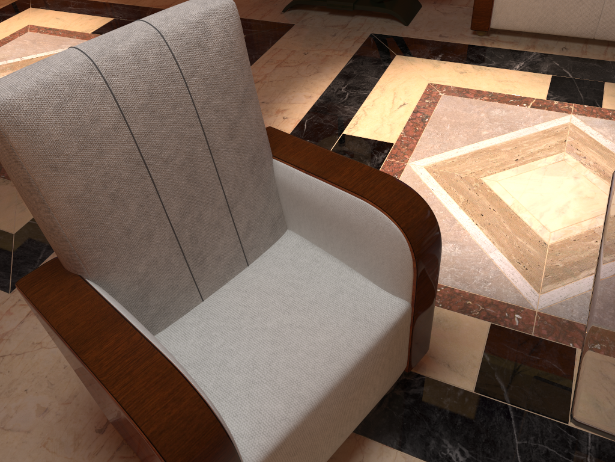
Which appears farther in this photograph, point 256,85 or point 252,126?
point 256,85

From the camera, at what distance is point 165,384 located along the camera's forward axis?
2.84ft

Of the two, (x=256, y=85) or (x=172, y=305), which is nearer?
(x=172, y=305)

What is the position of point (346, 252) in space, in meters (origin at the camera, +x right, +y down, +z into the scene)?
(0.10, 0.11, 1.31)

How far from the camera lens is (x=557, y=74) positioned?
2644mm

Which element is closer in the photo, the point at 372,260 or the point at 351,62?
the point at 372,260

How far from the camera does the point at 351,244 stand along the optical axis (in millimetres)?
1273

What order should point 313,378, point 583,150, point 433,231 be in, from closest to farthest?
point 313,378 → point 433,231 → point 583,150

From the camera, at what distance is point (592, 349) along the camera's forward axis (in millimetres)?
971

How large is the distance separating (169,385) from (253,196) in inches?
21.4

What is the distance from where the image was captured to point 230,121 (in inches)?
46.1

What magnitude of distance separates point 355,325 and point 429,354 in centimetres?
45

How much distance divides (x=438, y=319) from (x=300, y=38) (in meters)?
2.10

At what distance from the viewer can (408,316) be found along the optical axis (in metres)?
1.26

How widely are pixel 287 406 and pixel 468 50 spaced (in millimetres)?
2406

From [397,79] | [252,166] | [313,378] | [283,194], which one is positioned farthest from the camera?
[397,79]

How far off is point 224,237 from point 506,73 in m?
2.02

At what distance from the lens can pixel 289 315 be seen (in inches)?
47.4

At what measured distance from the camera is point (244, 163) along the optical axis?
1239mm

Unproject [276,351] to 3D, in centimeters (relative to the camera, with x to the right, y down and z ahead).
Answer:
(-7, 30, 114)

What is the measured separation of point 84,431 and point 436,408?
3.13 ft

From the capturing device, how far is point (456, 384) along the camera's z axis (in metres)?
1.47

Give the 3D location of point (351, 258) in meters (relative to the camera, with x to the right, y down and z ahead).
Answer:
(0.11, 0.12, 1.31)
